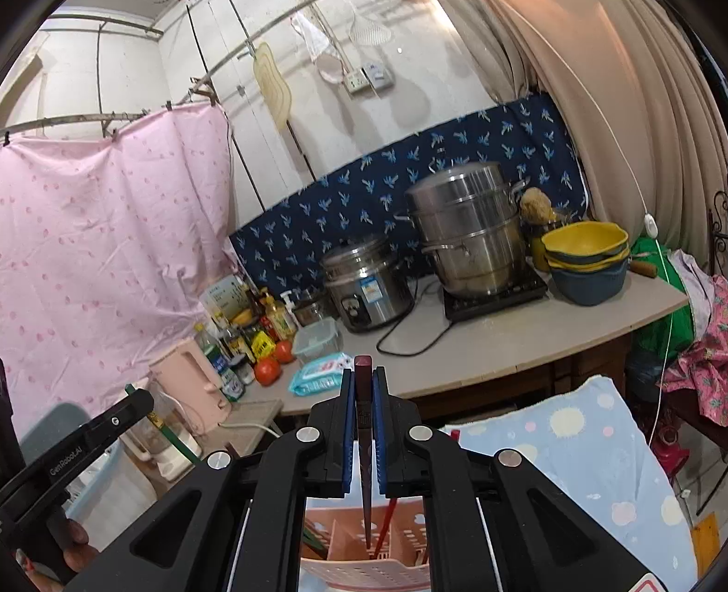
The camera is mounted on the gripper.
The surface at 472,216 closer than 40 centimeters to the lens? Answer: no
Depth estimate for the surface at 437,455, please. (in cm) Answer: about 7 centimeters
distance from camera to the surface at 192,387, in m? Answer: about 0.63 meters
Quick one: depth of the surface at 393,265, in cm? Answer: about 86 centimeters
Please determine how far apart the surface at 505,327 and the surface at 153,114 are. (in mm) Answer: about 1462 millimeters
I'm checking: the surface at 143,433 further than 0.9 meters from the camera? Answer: no
